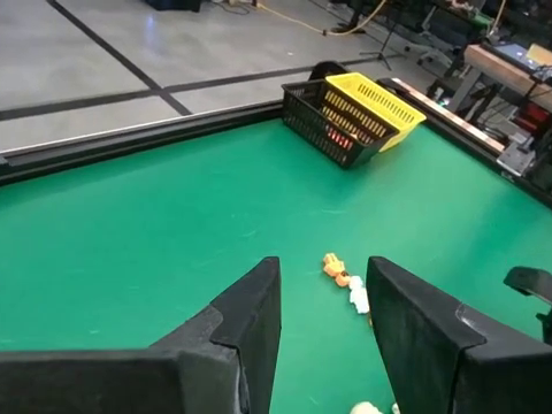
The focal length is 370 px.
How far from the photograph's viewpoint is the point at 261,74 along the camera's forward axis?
8.750 ft

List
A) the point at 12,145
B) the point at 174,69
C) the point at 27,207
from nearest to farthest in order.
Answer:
the point at 27,207 < the point at 12,145 < the point at 174,69

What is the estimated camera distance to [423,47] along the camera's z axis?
4411mm

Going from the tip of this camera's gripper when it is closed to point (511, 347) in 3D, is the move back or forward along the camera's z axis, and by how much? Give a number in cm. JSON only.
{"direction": "back", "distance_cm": 5.3}

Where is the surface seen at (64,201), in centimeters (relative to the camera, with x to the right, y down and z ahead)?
(-18.1, -0.4, 32.5)

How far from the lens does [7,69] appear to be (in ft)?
5.865

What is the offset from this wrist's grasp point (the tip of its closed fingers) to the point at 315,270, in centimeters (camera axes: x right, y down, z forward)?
(2.4, 4.2, 25.0)

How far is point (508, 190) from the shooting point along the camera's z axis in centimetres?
65.1

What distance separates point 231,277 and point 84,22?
2.668 m

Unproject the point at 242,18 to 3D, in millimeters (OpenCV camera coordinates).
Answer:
(-307, -1716, 3413)

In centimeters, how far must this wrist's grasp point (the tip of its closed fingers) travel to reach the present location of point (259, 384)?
4.2

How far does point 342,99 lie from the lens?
573 mm

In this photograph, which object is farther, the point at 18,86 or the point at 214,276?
the point at 18,86

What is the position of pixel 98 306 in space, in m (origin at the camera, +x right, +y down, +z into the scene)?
(-0.126, 0.071, 0.268)

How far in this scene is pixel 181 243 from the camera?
1.092 feet

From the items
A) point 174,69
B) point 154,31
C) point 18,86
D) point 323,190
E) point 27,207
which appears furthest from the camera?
point 154,31

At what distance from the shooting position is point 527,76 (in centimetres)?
161.1

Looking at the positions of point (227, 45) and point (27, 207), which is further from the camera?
point (227, 45)

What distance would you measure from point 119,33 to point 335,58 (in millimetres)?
1903

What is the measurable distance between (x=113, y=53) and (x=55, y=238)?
2267 mm

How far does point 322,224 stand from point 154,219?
0.177 metres

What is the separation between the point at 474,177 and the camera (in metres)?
0.639

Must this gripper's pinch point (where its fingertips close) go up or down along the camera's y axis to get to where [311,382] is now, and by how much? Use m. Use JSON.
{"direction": "down", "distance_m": 0.111}

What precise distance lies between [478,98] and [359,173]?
2.260 metres

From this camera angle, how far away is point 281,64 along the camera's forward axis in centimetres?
291.1

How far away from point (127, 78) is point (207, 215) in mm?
1973
